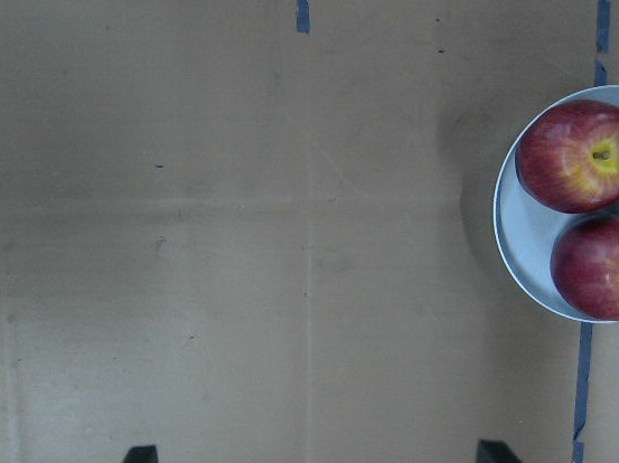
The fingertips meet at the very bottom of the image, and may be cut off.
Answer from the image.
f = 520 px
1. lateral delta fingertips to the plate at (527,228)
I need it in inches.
right by 7.3
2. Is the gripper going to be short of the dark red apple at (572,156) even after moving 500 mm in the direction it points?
no
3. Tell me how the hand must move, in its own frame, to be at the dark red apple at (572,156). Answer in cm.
right by 18.6, up by 11.4 and forward by 20.3
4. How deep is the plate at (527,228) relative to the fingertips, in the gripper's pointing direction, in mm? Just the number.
263
